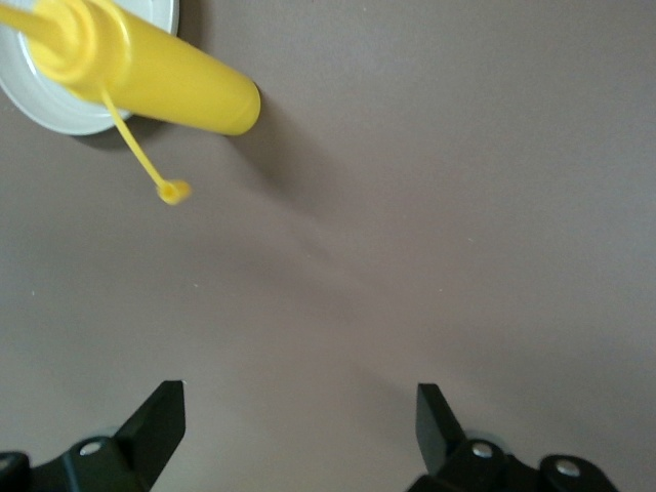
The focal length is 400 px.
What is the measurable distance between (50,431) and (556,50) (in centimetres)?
58.4

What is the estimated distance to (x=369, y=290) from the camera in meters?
0.305

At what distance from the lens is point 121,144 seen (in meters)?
0.345

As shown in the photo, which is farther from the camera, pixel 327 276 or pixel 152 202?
pixel 152 202

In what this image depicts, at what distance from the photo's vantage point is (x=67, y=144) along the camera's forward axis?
0.361 meters

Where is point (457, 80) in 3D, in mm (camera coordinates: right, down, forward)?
(86, -113, 266)

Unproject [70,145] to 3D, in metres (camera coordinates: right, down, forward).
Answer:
(-0.239, -0.094, 0.360)

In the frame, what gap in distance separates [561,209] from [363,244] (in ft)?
0.446

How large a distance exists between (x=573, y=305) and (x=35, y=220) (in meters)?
0.477

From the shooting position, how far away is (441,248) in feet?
0.937

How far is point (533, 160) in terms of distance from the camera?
261 millimetres

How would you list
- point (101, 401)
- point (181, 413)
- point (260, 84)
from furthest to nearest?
point (101, 401) > point (260, 84) > point (181, 413)

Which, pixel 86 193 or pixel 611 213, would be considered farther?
pixel 86 193

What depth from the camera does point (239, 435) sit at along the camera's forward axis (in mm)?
363

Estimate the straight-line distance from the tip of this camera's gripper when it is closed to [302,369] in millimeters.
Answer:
175

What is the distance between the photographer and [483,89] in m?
0.262

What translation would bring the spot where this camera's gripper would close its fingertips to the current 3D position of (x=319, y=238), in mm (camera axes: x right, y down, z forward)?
(2, -67, 145)

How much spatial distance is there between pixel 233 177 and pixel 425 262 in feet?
0.545

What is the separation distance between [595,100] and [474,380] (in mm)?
207

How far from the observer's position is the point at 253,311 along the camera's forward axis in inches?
13.24

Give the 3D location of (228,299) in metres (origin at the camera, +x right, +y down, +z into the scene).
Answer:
(-0.088, 0.045, 0.341)

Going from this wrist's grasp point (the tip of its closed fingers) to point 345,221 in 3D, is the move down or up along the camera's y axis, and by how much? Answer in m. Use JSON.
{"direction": "up", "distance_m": 0.079}

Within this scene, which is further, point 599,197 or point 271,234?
point 271,234

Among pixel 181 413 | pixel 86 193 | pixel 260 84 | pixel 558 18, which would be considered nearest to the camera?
pixel 181 413

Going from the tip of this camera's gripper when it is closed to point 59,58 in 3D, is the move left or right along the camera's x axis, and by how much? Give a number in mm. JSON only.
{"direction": "left", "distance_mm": 102}

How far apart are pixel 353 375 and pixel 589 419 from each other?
0.564 feet

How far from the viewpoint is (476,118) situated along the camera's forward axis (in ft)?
0.874
